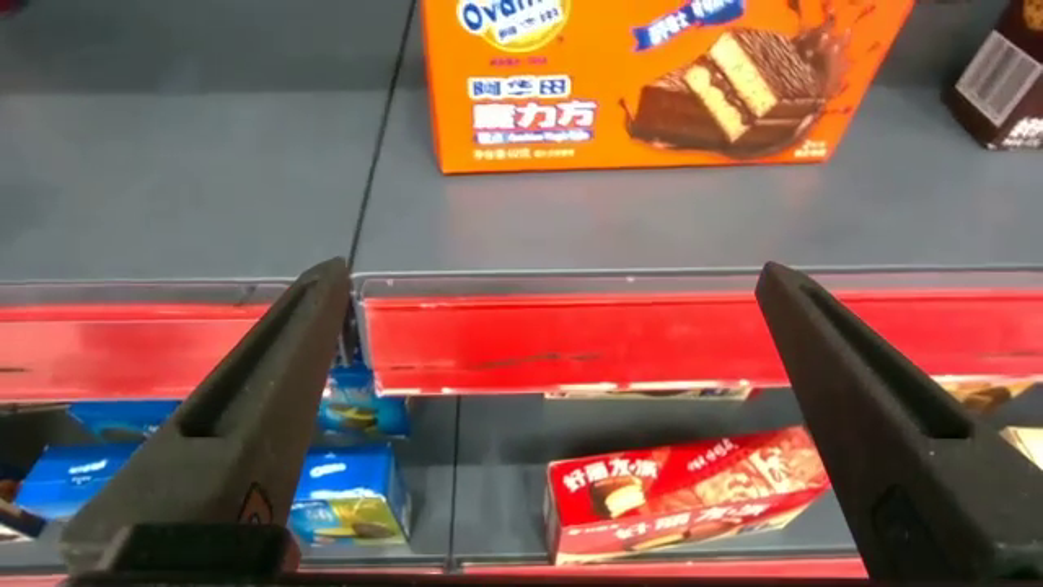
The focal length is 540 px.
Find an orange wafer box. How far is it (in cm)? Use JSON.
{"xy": [651, 74], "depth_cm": 21.1}
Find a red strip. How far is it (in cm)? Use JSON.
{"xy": [554, 333], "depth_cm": 20.7}
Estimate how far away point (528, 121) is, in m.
0.223
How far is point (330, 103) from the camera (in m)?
0.279
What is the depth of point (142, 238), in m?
0.220
